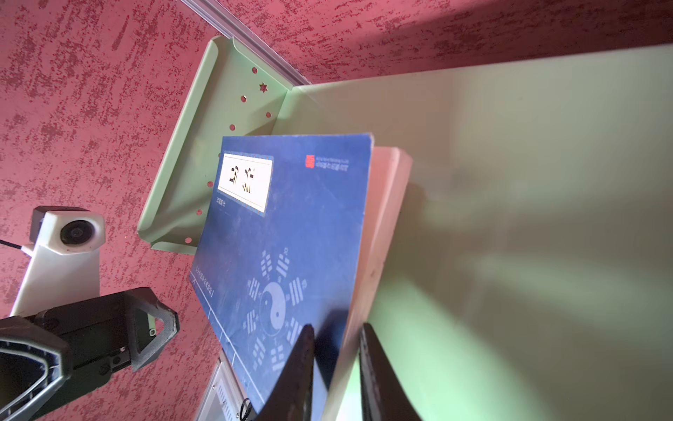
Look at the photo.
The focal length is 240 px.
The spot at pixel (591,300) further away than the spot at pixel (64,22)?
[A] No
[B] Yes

A

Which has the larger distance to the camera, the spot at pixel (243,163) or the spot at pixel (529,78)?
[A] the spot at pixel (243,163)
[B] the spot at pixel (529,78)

A

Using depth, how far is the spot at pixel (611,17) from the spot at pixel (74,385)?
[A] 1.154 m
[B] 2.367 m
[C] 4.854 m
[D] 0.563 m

D

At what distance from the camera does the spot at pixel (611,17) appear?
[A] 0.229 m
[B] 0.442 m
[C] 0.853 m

A

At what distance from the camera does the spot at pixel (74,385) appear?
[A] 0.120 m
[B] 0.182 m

B

